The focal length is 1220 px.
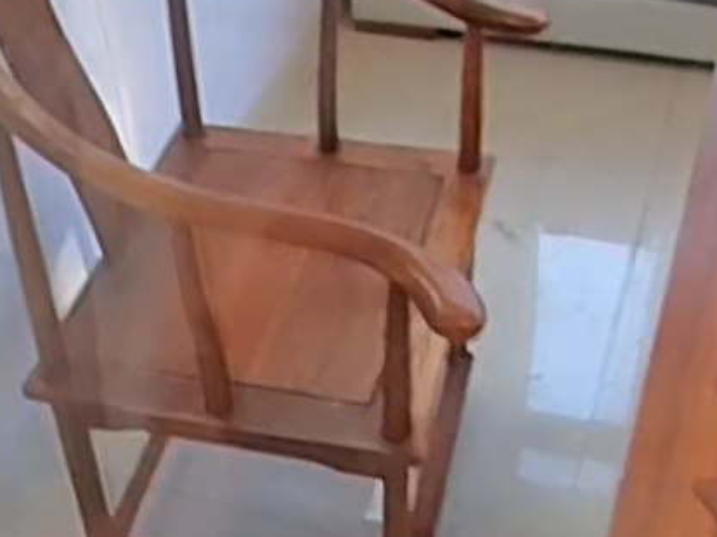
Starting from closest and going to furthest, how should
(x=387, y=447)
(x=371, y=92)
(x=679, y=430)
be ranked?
1. (x=679, y=430)
2. (x=387, y=447)
3. (x=371, y=92)

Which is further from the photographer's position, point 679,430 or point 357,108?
point 357,108

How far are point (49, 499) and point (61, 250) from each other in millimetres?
337

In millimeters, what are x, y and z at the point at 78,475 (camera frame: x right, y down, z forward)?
(-331, 245, 1412)

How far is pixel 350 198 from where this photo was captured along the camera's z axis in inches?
58.71

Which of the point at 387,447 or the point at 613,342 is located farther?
the point at 613,342

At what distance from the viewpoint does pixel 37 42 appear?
4.268 ft

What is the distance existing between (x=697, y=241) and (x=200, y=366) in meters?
0.498

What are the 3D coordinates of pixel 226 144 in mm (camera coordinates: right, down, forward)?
(-180, -167, 1644)

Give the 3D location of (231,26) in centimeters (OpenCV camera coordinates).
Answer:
(-23.1, -43.4, 219.3)

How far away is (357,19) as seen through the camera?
2.353 metres

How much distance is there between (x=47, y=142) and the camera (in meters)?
1.090

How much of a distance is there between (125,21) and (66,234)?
0.974ft

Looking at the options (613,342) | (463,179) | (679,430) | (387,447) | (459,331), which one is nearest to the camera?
(679,430)

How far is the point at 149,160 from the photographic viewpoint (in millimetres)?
1697

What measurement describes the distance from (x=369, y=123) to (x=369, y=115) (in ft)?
0.055

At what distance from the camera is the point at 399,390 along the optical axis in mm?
1185

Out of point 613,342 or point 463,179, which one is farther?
point 613,342

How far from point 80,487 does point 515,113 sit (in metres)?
1.283

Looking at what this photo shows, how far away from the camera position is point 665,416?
954 mm

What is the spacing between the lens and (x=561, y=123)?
2.358 meters

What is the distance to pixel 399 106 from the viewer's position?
220.9 cm

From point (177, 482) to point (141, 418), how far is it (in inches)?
14.76
